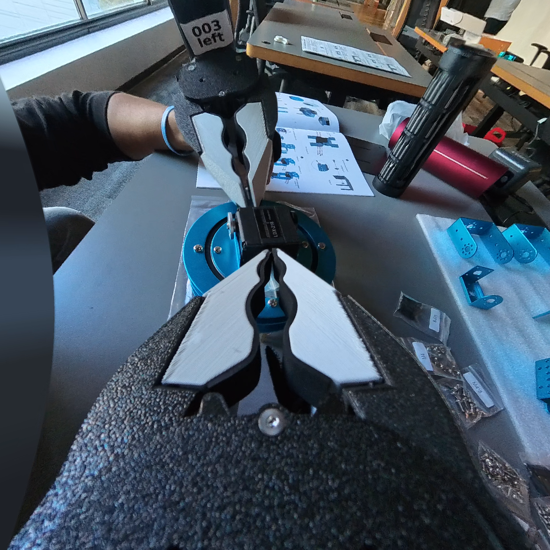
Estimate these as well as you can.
The z-distance from the camera to the point at (341,404) is 58mm.
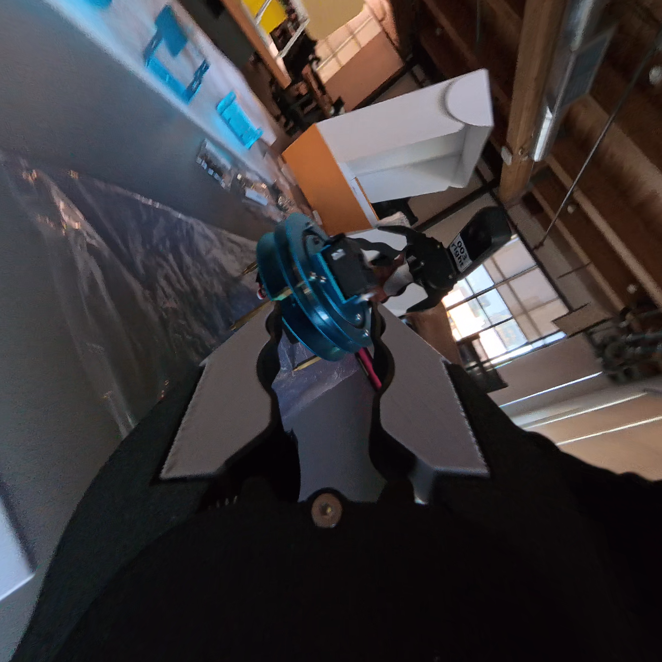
The z-distance from the camera to the point at (448,260) is 354mm.
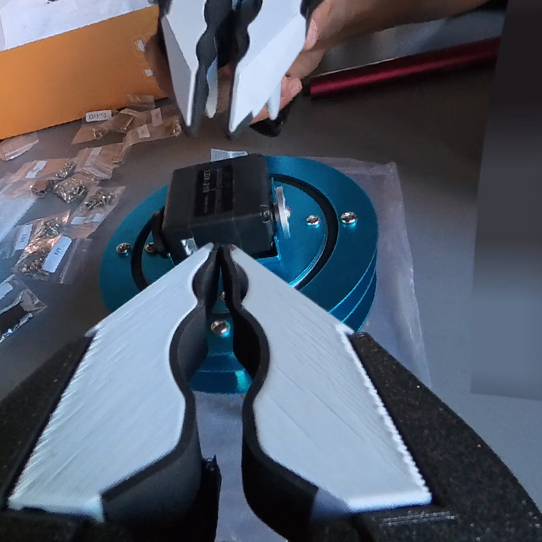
The z-distance from the camera to the point at (329,142) is 365mm.
